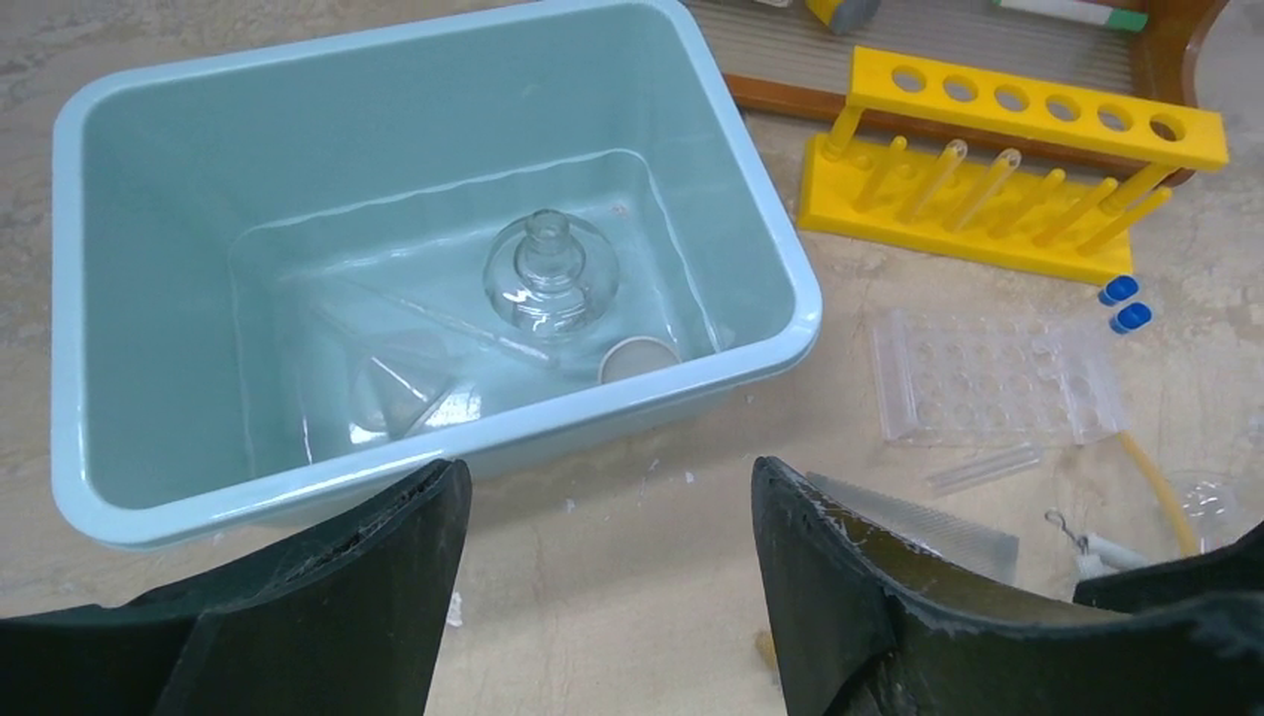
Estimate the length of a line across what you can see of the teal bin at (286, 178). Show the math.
Physical size ≈ 28.7 cm
Edges: (54, 324), (779, 201)
Apparent size = sqrt((779 - 54)^2 + (324 - 201)^2) = 735 px
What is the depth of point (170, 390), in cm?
27.6
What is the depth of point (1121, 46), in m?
0.537
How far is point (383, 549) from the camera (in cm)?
9.7
